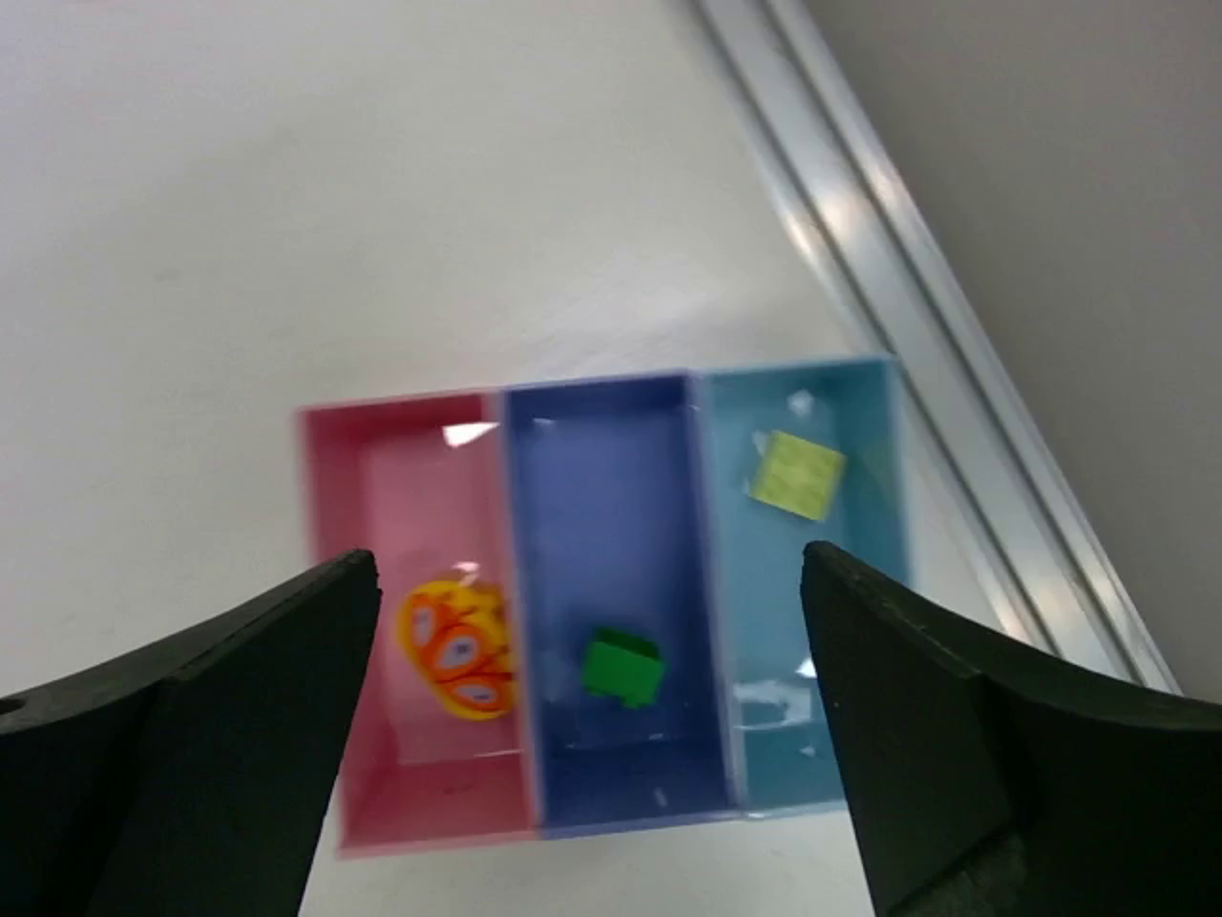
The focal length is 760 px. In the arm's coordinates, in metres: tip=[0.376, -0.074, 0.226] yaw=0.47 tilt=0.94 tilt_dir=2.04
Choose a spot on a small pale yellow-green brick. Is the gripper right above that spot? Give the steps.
Small pale yellow-green brick: pixel (799, 472)
Where the gripper would land: (602, 533)
Offset right in the image ≈ 0.086 m
Offset up in the image ≈ 0.026 m
Image right, in the arm's axes = (cos(yaw), sin(yaw)) = (cos(0.47), sin(0.47)) = (0.892, 0.453)
Image up, in the arm's axes = (-sin(yaw), cos(yaw)) = (-0.453, 0.892)
Move = offset right × image right + offset up × image up = 0.086 × (0.892, 0.453) + 0.026 × (-0.453, 0.892) = (0.065, 0.062) m
New position = tip + move = (0.376, -0.074) + (0.065, 0.062) = (0.441, -0.012) m
Length of the move = √(0.065² + 0.062²) = 0.090 m
Lined up (within 0.02 m)? 0.090 ≥ 0.02, so no
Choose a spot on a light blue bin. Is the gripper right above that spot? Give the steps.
Light blue bin: pixel (842, 405)
Where the gripper would land: (602, 533)
Offset right in the image ≈ 0.107 m
Offset up in the image ≈ 0.056 m
Image right, in the arm's axes = (cos(yaw), sin(yaw)) = (cos(0.47), sin(0.47)) = (0.892, 0.453)
Image up, in the arm's axes = (-sin(yaw), cos(yaw)) = (-0.453, 0.892)
Move = offset right × image right + offset up × image up = 0.107 × (0.892, 0.453) + 0.056 × (-0.453, 0.892) = (0.070, 0.098) m
New position = tip + move = (0.376, -0.074) + (0.070, 0.098) = (0.446, 0.024) m
Length of the move = √(0.070² + 0.098²) = 0.120 m
Lined up (within 0.02 m)? 0.120 ≥ 0.02, so no
